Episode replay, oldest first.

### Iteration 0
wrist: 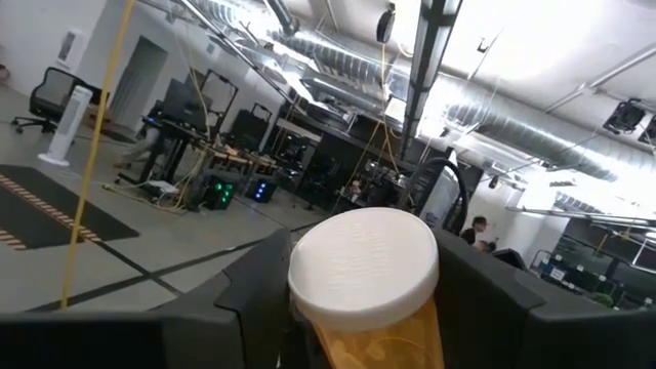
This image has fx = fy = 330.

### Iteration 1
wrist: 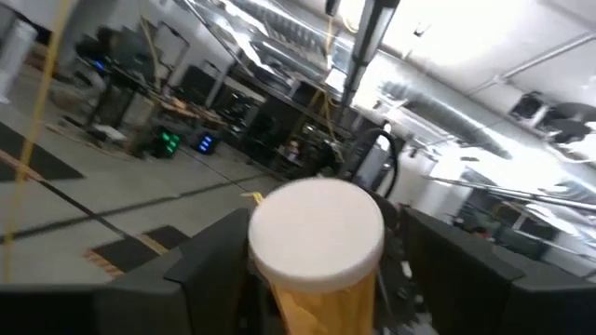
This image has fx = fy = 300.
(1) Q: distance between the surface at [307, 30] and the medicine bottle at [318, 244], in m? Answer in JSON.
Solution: {"value_m": 4.75}
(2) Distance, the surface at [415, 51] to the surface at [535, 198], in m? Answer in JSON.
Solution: {"value_m": 2.93}
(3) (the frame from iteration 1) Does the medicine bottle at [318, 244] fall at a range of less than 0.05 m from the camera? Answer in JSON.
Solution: {"value": false}
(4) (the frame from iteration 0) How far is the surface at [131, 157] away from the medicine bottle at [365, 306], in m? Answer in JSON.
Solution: {"value_m": 4.95}
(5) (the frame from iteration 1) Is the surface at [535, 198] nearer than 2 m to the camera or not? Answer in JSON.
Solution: {"value": false}
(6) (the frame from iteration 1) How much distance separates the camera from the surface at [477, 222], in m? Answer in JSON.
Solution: {"value_m": 5.45}
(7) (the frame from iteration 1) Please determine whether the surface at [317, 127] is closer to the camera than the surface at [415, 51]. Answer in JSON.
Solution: {"value": false}
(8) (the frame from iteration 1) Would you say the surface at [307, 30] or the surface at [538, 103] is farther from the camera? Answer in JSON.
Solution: {"value": "surface at [307, 30]"}
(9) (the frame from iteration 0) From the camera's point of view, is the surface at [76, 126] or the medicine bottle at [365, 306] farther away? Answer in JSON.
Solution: {"value": "surface at [76, 126]"}
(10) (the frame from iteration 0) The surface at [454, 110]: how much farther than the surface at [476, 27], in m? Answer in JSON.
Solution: {"value_m": 1.08}
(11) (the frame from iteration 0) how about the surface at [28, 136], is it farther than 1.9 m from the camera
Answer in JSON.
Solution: {"value": true}
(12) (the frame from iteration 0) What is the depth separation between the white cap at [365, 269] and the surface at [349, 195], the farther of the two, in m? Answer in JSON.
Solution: {"value_m": 5.71}
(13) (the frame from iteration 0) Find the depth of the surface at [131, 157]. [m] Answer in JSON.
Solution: {"value_m": 4.28}
